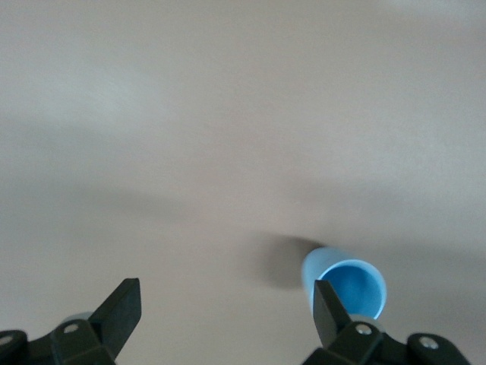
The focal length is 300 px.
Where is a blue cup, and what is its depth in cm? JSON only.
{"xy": [358, 283], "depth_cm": 35.7}
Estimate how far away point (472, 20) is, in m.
0.371
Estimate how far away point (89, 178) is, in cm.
39.3
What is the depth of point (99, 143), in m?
0.387
